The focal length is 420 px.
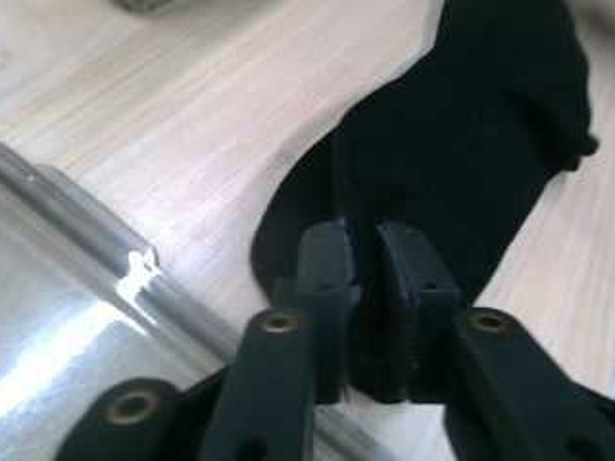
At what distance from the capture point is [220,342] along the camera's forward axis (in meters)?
0.117

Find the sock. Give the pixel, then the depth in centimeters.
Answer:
(471, 123), 18.2 centimeters

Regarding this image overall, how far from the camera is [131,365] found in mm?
108

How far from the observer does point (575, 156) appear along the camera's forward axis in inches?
7.83

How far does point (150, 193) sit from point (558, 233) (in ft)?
0.561

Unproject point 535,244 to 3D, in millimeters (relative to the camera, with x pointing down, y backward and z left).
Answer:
(6, -176, -98)

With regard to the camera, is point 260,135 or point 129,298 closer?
point 129,298

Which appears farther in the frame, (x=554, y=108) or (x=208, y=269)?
(x=554, y=108)

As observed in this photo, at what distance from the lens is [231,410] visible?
2.07 inches

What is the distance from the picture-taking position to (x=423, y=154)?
167mm

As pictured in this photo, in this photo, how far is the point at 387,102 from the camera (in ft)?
0.573

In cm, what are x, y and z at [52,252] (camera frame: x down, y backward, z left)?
(0.6, -11.3, 6.8)

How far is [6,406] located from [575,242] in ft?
0.699

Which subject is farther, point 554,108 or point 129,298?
point 554,108

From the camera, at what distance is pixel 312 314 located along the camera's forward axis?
0.072 meters

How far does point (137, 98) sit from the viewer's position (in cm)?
14.3

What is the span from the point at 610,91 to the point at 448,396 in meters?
0.278

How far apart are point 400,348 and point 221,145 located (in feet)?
0.322
